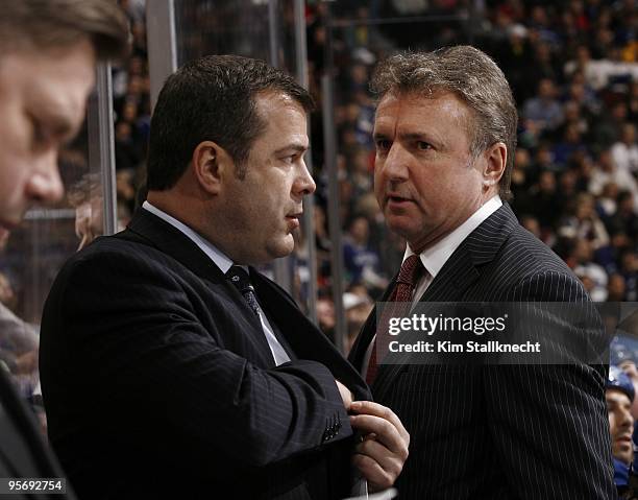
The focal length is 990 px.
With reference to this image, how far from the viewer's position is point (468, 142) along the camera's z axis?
81.9 inches

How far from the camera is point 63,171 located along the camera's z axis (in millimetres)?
2104

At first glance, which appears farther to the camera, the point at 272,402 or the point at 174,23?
the point at 174,23

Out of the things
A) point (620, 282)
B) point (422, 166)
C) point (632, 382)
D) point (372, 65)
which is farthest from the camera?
point (620, 282)

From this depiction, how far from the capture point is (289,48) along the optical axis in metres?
3.42

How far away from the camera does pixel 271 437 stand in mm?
1386

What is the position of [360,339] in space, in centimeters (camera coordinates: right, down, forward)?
(9, 20, 221)

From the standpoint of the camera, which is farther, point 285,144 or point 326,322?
point 326,322

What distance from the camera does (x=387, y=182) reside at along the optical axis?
2.13m

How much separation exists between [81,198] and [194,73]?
65cm

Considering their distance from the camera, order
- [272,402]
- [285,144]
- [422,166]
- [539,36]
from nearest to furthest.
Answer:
[272,402] → [285,144] → [422,166] → [539,36]

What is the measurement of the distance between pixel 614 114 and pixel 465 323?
9999 mm

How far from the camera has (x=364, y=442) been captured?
1.62 meters

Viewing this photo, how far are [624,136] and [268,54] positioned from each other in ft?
28.6

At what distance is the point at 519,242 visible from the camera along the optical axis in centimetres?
193

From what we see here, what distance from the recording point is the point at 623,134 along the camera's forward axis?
11.1 meters

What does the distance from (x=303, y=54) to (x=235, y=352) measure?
2.25 m

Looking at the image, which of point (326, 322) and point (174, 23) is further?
point (326, 322)

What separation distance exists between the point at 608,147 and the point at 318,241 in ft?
14.6

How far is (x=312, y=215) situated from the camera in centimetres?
389

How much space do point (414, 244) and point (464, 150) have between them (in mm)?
230

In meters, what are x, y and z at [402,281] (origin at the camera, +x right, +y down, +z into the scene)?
(0.18, 0.07, 2.18)

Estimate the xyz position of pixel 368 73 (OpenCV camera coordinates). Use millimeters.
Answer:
(212, -755, 4258)
